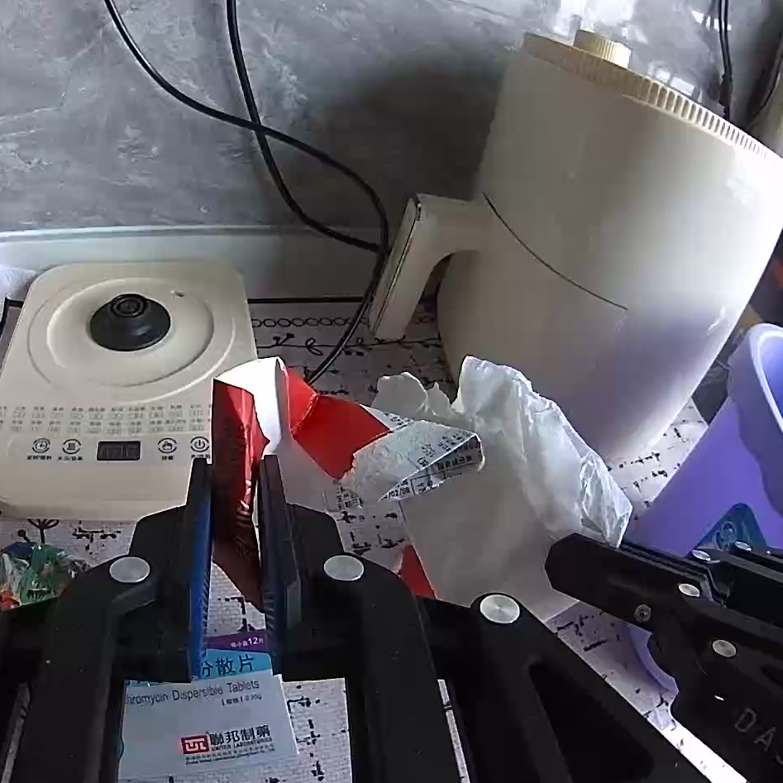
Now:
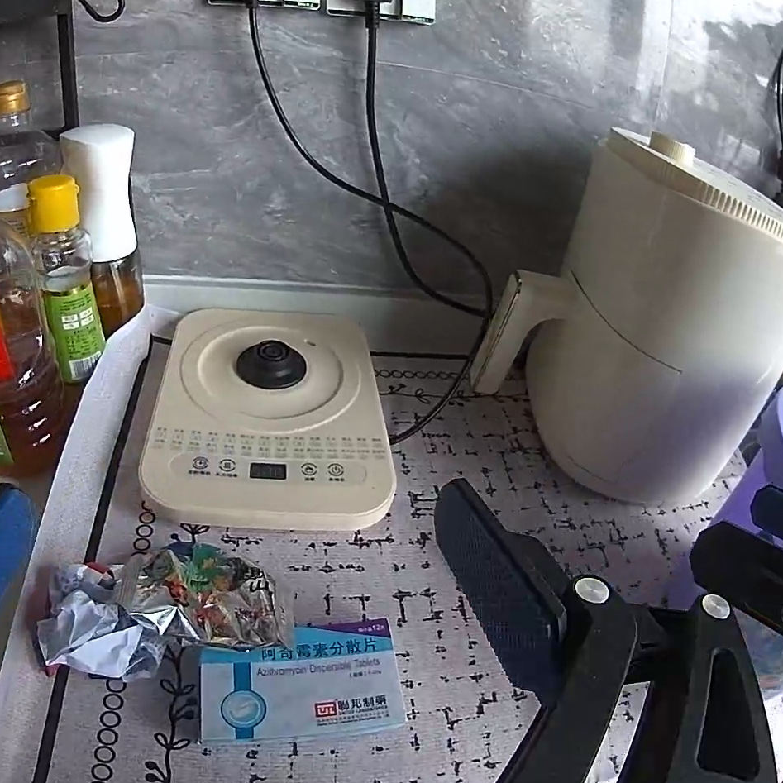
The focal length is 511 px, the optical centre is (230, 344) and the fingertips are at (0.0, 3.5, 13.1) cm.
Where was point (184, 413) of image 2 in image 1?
[28, 388]
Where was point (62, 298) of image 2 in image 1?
out of view
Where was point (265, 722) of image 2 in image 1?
[125, 760]
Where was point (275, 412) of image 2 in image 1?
[131, 379]
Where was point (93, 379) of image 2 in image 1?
out of view
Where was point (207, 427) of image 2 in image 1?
[51, 402]
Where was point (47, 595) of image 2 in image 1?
out of view
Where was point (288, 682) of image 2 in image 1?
[147, 713]
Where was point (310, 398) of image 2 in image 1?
[172, 358]
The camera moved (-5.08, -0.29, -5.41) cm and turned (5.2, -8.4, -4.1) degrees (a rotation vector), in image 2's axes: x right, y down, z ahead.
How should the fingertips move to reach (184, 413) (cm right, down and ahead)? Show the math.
In image 1: (28, 388)
Lens distortion: too large to triangulate
Estimated depth ≈ 36.6 cm
Right of the camera = (x - centre x) * depth / focal length = (184 - 230) * 36.6 / 511 = -3.3 cm
Down from the camera = (y - centre y) * depth / focal length = (413 - 344) * 36.6 / 511 = 4.9 cm
Offset = (right, down, depth) - fingertips = (-3.3, 4.9, 36.6) - (0.0, 3.5, 13.1) = (-3.3, 1.4, 23.5) cm
Between the fingers? no
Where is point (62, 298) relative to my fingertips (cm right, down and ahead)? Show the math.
In image 1: out of view, so can't triangulate
Estimated depth ≈ 35.4 cm
Right of the camera ≈ -12.1 cm
Down from the camera ≈ -3.4 cm
Offset = (right, down, depth) - fingertips = (-12.1, -3.4, 35.4) - (0.0, 3.5, 13.1) = (-12.1, -6.9, 22.3) cm
Between the fingers? no
